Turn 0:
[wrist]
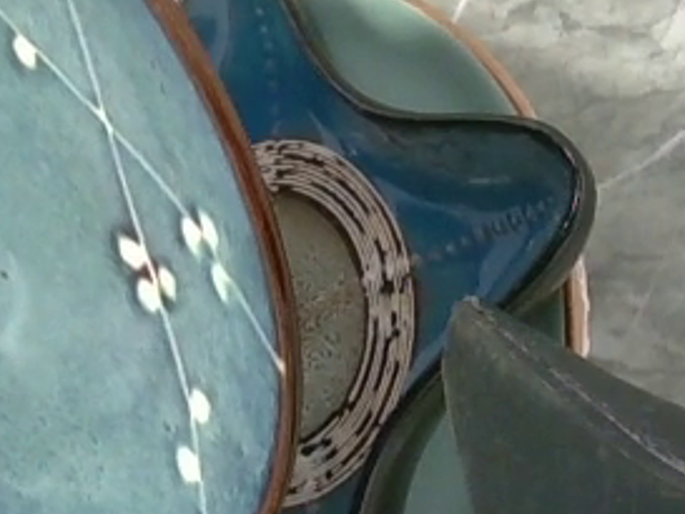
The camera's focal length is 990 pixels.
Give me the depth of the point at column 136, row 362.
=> Measured from the camera, the point at column 136, row 362 is 21.5 centimeters away.
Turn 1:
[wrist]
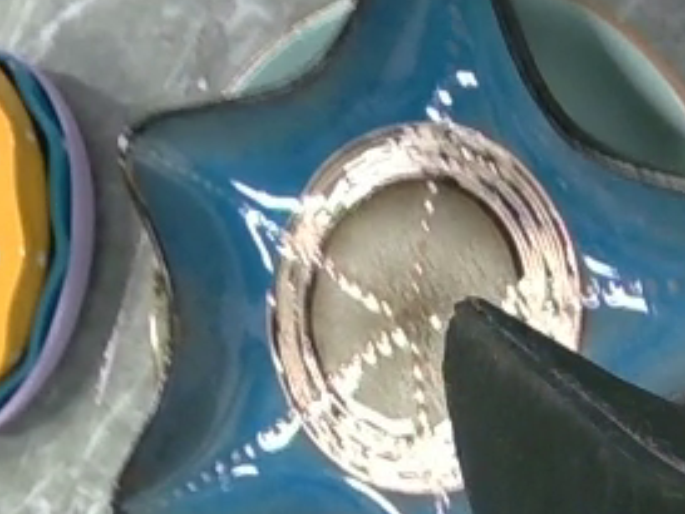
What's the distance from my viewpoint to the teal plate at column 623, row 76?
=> The camera is separated from the teal plate at column 623, row 76 by 25.9 centimeters.
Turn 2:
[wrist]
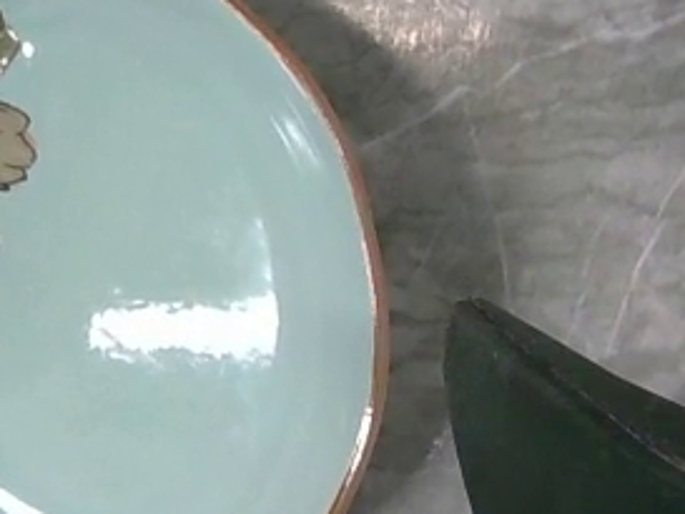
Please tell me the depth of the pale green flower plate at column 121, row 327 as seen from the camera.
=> In camera coordinates, the pale green flower plate at column 121, row 327 has a depth of 26.8 centimeters.
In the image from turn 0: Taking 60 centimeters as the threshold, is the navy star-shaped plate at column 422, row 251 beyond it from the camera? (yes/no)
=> No.
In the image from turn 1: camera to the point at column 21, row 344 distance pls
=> The depth of the point at column 21, row 344 is 41.3 centimeters.
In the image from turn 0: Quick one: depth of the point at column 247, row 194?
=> The scene depth at the point at column 247, row 194 is 16.2 centimeters.
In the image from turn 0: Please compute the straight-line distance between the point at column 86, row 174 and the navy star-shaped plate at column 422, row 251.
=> In the real scene, the point at column 86, row 174 and the navy star-shaped plate at column 422, row 251 are separated by 9.3 centimeters, point to point.
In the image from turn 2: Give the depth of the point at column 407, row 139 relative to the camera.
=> The point at column 407, row 139 has a depth from the camera of 26.7 centimeters.
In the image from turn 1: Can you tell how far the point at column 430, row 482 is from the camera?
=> The range from the camera to the point at column 430, row 482 is 28.4 centimeters.
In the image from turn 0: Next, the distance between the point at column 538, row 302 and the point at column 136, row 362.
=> The vector from the point at column 538, row 302 to the point at column 136, row 362 has a length of 8.6 centimeters.
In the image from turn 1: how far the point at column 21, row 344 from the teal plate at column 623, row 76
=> The actual distance between the point at column 21, row 344 and the teal plate at column 623, row 76 is close to 27.2 centimeters.
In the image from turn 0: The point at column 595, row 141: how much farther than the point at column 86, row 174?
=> The depth offset of the point at column 595, row 141 relative to the point at column 86, row 174 is 8.2 centimeters.
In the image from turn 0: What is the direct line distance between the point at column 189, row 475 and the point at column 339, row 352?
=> Measured in 3D, the distance from the point at column 189, row 475 to the point at column 339, row 352 is 7.0 centimeters.
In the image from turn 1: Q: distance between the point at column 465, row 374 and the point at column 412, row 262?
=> Measured point to point, the point at column 465, row 374 and the point at column 412, row 262 are 15.4 centimeters apart.
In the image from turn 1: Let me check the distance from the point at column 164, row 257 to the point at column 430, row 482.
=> distance from the point at column 164, row 257 to the point at column 430, row 482 is roughly 10.8 centimeters
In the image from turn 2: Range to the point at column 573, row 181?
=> The distance between the lens and the point at column 573, row 181 is 25.5 centimeters.
